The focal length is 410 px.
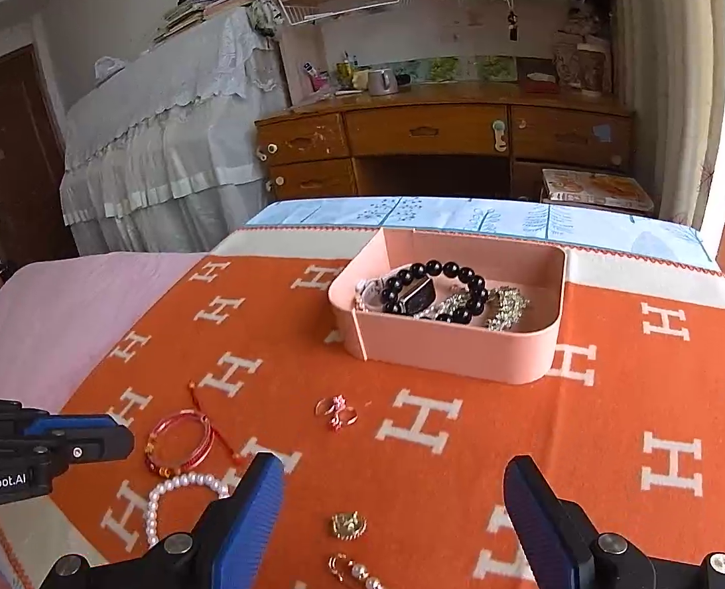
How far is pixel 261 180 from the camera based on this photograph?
149.9 centimetres

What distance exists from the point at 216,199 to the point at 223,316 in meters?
1.179

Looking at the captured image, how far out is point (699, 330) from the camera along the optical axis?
0.263 m

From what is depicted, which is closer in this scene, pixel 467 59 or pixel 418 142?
pixel 418 142

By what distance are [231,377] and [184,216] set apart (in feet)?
4.704

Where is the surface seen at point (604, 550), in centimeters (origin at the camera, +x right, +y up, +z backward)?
(4.7, -4.8, -5.7)

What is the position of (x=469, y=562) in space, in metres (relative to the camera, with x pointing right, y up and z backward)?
(0.054, -0.136, -0.169)

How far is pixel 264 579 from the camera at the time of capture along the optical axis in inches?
7.12

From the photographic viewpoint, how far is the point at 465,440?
0.235 metres

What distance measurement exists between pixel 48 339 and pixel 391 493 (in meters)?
0.969

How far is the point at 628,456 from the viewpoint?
0.638ft

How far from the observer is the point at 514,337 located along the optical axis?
0.788 feet

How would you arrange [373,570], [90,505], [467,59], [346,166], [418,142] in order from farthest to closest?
[467,59]
[346,166]
[418,142]
[90,505]
[373,570]

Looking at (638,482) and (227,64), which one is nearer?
(638,482)

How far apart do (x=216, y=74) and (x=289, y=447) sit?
58.08 inches

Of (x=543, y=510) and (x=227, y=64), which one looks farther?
(x=227, y=64)

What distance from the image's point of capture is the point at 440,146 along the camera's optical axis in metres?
1.116

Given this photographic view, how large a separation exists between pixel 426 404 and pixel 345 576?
0.127 meters

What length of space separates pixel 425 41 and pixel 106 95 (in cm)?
157.0

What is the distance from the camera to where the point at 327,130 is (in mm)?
1228

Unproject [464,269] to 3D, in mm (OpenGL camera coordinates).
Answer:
(89, 23, -348)

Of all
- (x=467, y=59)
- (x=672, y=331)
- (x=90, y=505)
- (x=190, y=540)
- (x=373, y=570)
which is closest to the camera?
(x=190, y=540)

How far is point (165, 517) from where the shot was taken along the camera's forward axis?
224mm
